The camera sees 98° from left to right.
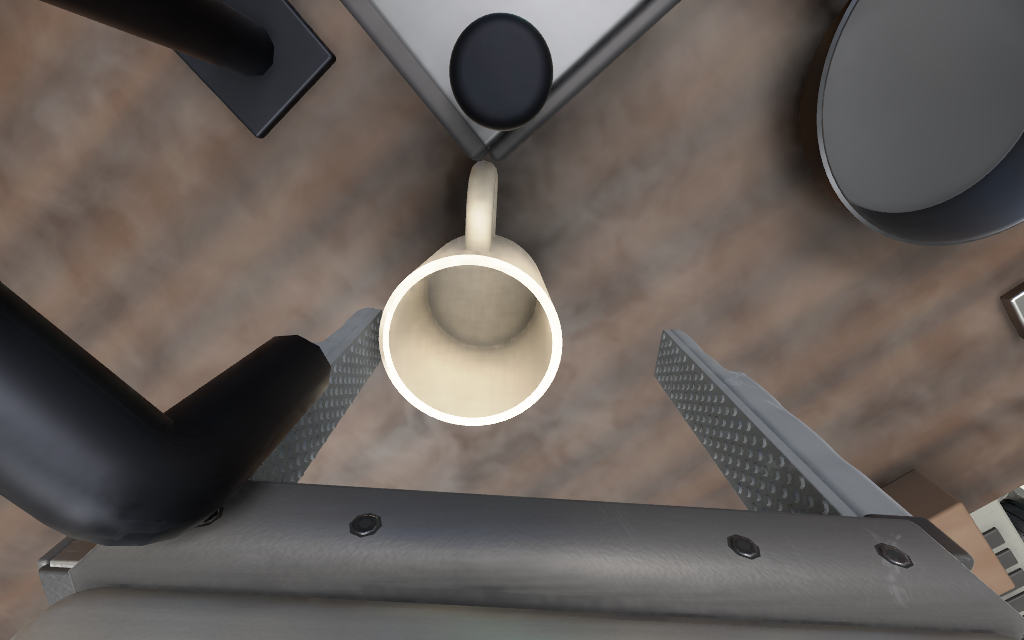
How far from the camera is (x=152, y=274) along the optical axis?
26.2 centimetres

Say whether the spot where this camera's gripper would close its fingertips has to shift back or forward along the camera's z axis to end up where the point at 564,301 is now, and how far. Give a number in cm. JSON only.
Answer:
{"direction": "forward", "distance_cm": 6.0}

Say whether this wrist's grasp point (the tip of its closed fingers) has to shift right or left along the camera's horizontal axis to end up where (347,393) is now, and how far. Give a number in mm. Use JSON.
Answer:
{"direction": "left", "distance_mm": 64}

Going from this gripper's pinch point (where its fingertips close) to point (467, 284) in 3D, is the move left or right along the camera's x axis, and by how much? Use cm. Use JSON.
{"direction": "left", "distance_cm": 3.0}

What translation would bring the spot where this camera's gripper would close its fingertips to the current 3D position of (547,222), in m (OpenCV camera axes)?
(0.016, -0.066, 0.045)

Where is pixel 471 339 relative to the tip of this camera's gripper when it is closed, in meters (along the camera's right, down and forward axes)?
(-0.029, 0.001, 0.061)

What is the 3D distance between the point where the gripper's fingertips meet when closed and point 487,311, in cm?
6.1

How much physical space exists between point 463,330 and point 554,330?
98mm

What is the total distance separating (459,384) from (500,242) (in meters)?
0.074

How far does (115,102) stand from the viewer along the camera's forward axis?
0.233 m

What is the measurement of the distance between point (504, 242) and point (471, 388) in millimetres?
76

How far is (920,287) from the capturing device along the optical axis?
0.872ft

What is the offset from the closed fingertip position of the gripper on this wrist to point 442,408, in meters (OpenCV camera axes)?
(-0.035, 0.028, -0.011)

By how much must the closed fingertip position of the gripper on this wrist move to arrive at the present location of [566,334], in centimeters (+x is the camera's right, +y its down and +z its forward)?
(2.9, -0.2, 6.7)

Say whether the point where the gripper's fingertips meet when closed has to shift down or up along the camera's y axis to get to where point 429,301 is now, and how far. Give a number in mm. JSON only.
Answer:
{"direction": "up", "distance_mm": 22}

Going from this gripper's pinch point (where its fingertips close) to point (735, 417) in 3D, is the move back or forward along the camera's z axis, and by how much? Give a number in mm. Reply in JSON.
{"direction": "back", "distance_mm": 69}

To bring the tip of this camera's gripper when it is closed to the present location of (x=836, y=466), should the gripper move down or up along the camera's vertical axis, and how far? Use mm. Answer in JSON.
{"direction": "down", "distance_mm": 26}

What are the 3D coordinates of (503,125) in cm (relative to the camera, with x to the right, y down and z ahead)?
(-0.2, -4.9, 11.2)

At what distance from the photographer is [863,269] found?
0.262 metres

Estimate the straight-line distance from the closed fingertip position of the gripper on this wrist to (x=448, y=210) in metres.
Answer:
0.094
